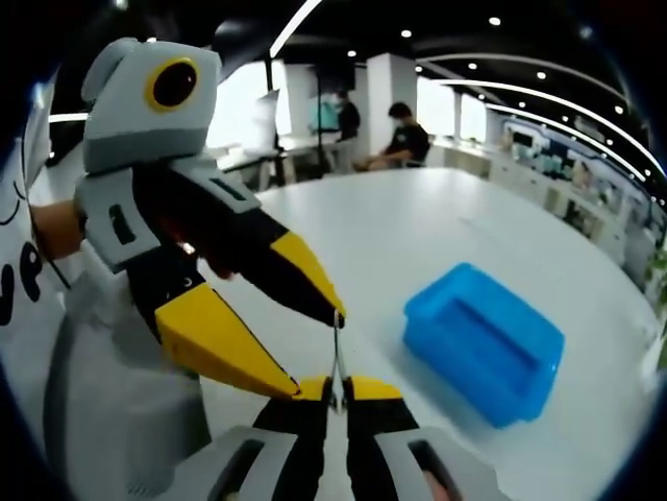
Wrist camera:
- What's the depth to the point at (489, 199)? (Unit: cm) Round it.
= 60
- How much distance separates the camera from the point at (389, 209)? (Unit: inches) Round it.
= 20
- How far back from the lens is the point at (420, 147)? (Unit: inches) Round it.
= 69
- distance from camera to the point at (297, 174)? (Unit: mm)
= 2431
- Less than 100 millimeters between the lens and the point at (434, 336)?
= No.
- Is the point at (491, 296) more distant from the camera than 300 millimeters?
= No.
